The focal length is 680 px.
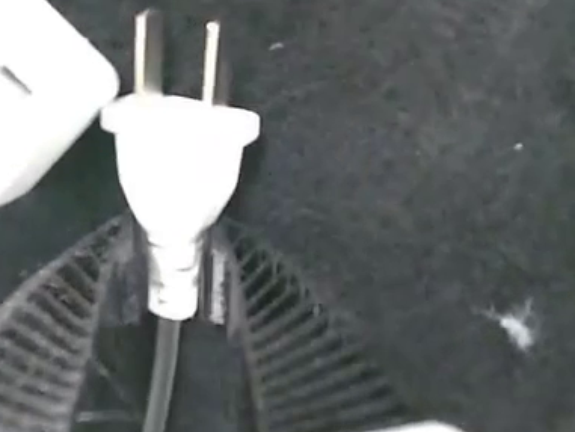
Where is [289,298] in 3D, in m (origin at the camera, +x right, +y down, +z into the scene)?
(0.000, 0.012, 0.103)

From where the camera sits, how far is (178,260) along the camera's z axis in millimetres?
112

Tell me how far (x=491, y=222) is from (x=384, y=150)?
0.02 metres

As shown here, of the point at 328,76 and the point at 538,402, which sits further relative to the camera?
the point at 538,402

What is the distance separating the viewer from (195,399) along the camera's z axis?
130 millimetres

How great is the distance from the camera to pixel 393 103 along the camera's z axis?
114mm

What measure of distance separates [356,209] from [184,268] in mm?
31

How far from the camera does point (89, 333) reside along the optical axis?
0.09 meters

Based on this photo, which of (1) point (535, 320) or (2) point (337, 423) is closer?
(2) point (337, 423)

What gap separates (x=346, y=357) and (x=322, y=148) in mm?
37

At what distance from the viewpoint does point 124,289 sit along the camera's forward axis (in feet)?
0.35

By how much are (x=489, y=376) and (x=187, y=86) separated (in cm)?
7.4

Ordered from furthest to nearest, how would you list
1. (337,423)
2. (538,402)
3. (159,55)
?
(538,402) > (159,55) > (337,423)

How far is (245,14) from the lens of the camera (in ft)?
0.35

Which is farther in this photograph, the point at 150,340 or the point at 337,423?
the point at 150,340

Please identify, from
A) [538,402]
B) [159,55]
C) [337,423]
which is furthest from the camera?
[538,402]

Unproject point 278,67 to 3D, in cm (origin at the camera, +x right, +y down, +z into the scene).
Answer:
(-0.1, -2.4, 11.1)

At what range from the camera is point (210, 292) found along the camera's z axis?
11.5cm

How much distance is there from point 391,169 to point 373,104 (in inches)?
0.46

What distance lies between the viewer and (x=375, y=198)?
0.12m

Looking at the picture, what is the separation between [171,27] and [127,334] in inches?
2.16

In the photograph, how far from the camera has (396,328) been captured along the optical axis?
0.416 ft

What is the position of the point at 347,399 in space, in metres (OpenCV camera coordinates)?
(0.007, 0.022, 0.089)
